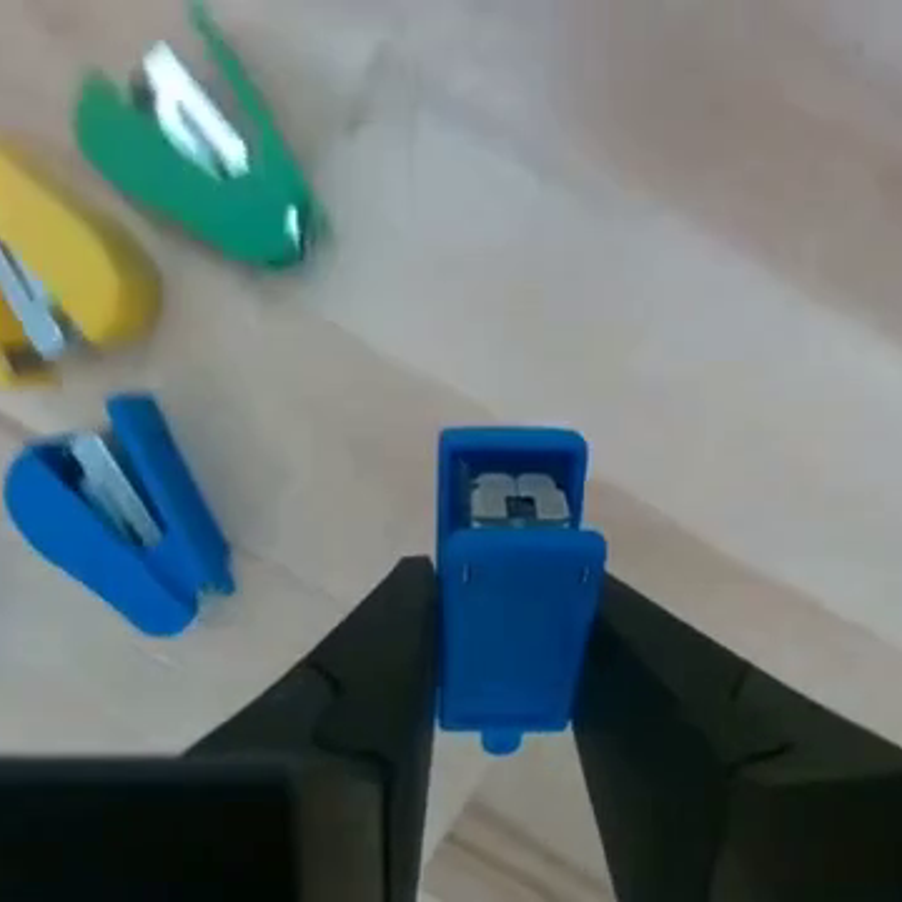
**Looking at the smaller blue stapler at (108, 512), how wide is it?**
I'd estimate 2.5 cm.

**how long is the smaller blue stapler at (108, 512) actually, not in the image**
It's about 3.7 cm long.

**Could you tell me how far apart the smaller blue stapler at (108, 512) and the yellow stapler at (53, 279) really are?**
Around 3.8 cm.

